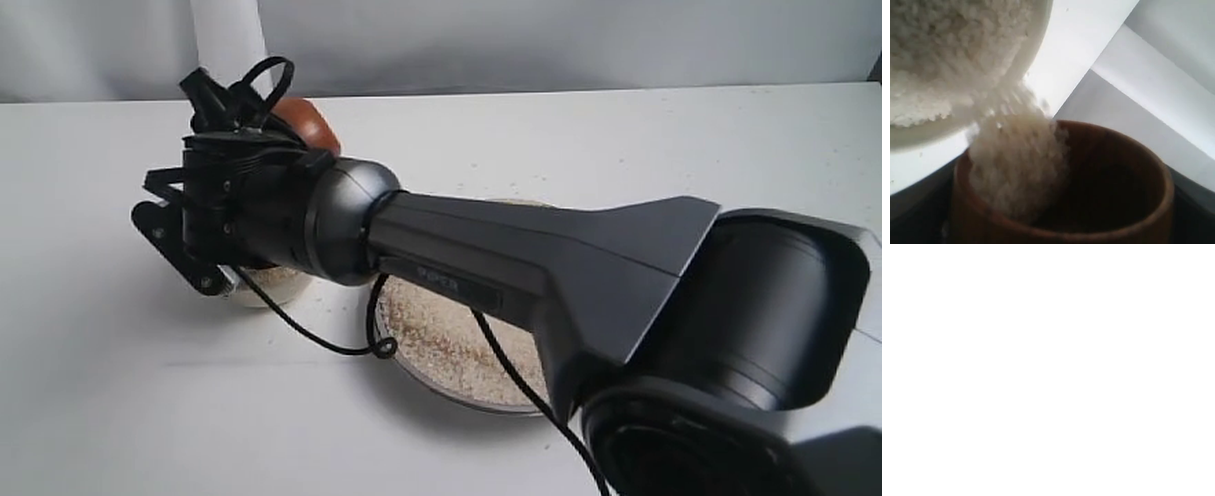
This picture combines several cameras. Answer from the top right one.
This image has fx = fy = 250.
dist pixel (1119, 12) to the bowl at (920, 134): 306 mm.
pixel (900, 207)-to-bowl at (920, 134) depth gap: 60 mm.
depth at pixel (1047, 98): 343 mm.
